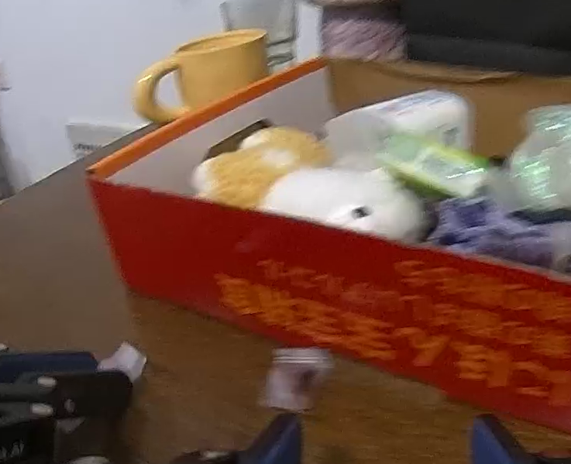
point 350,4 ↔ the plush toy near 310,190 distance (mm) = 360
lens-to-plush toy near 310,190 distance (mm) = 276
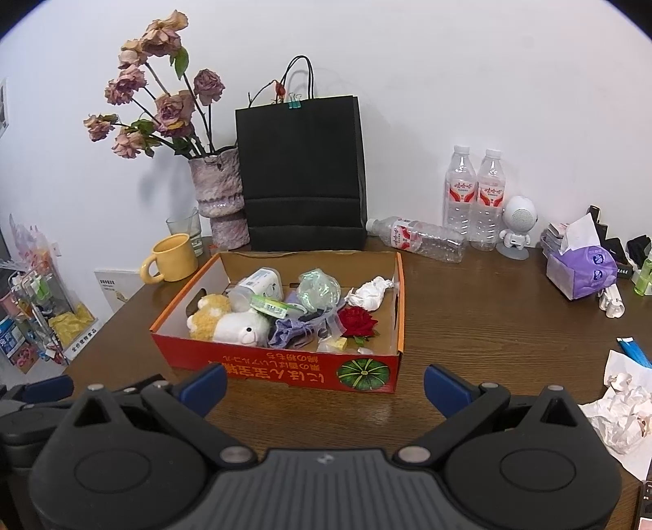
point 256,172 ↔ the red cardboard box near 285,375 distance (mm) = 427
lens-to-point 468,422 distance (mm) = 64
